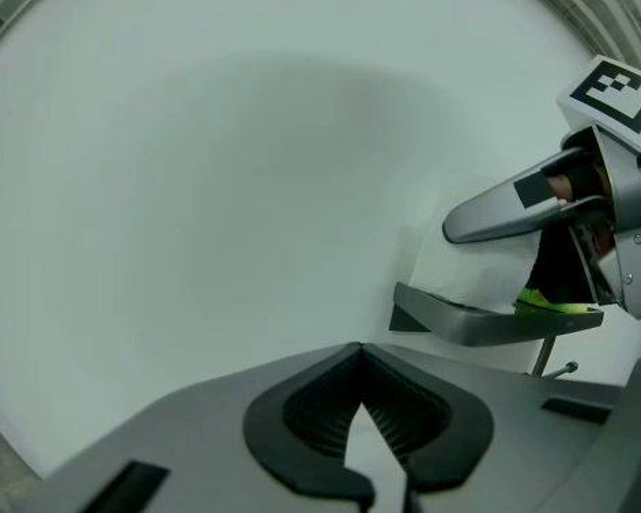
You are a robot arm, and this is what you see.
how far away is the spot at 256,321 from the camera in this shot
Answer: roughly 0.192 metres
Is the spot at 183,157 at less than 0.3 metres from the camera?
Answer: yes
Please report the distance between the lens and the spot at 523,159.
Answer: roughly 0.185 metres
